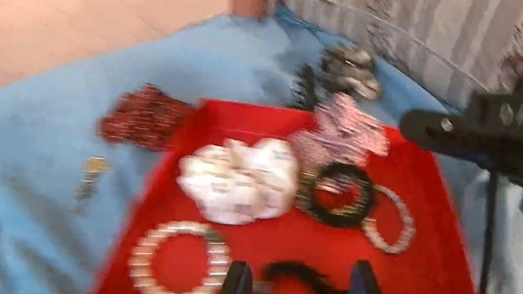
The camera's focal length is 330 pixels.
What does the white scrunchie at (240, 180) measure across, in millimeters? No need to be exact. Number only.
Answer:
91
Find the depth of the red tray at (417, 251). (in millimeters) No need to be exact. Number only.
Answer:
254
For the pink striped scrunchie at (341, 132) and the white scrunchie at (240, 180), whose distance to the camera is larger?
Answer:
pink striped scrunchie
Taking depth into account, what's the distance between the red tray at (417, 251) and the pink striped scrunchie at (341, 132), in millimeters? No need to be exact. Number only.
Answer:
125
